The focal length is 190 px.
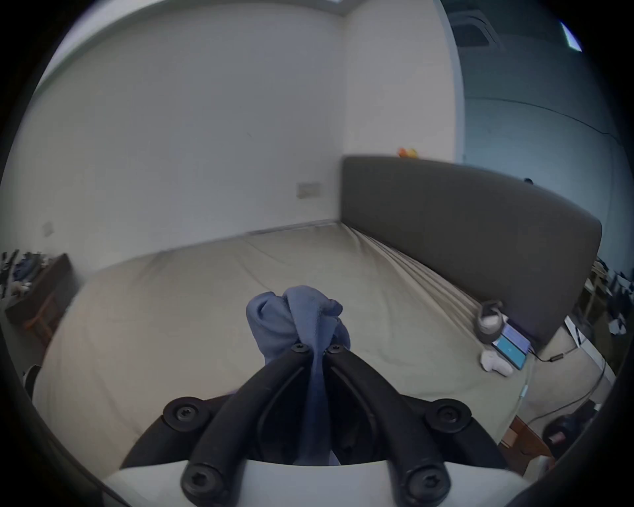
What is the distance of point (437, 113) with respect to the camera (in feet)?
1.844

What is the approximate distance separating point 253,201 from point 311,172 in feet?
1.430

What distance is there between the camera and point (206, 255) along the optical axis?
907 millimetres

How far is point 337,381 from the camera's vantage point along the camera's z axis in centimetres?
7.3

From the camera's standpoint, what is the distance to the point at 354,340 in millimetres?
481

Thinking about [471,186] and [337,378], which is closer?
[337,378]

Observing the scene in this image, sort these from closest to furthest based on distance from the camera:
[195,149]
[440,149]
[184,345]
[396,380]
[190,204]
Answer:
[396,380], [184,345], [440,149], [195,149], [190,204]

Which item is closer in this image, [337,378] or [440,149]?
[337,378]

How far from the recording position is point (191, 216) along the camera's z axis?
96.3 centimetres

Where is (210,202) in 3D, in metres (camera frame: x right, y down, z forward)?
(-0.645, -0.314, 0.991)

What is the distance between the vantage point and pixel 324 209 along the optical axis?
136.5 cm

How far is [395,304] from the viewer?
606mm

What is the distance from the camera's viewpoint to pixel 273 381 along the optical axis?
2.54 inches

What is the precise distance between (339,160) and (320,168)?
0.165 meters

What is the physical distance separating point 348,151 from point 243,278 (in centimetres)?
108.7

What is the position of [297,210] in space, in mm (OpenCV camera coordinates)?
(-137, -306, 1276)

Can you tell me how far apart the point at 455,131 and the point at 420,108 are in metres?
0.219

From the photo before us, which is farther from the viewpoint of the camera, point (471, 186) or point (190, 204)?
point (190, 204)

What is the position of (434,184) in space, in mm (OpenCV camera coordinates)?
(487, -291, 652)

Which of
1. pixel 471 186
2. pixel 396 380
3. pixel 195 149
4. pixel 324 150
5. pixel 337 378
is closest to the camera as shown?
pixel 337 378

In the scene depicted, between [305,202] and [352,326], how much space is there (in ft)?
3.159

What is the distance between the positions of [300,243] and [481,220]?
34.27 inches

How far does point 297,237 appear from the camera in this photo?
1102 millimetres
